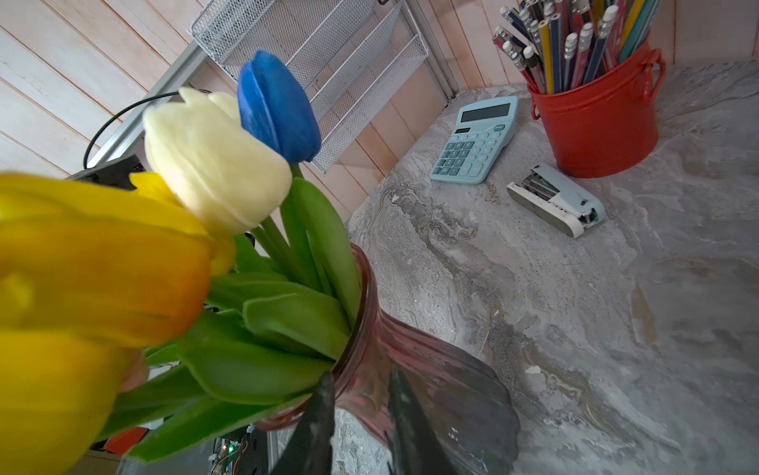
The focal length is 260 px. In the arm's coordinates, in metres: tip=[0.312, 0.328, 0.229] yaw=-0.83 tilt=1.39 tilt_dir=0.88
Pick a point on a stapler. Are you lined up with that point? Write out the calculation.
Stapler: at (546, 192)
Where the gripper would land if it went straight down: below the image
Gap right in the image ≈ 0.126 m
Gap up in the image ≈ 0.233 m
Image right, in the arm's axes = (cos(yaw), sin(yaw)) = (cos(-0.83), sin(-0.83)) = (0.675, -0.738)
Image up, in the arm's axes = (-sin(yaw), cos(yaw)) = (0.738, 0.675)
Move = gap right × image right + gap up × image up = 0.126 × (0.675, -0.738) + 0.233 × (0.738, 0.675) = (0.257, 0.064) m
Target = tip + move = (0.312, 0.328) + (0.257, 0.064) = (0.569, 0.392) m
Length of the move = √(0.257² + 0.064²) = 0.265 m
Lined up (within 0.02 m)? 0.265 ≥ 0.02, so no
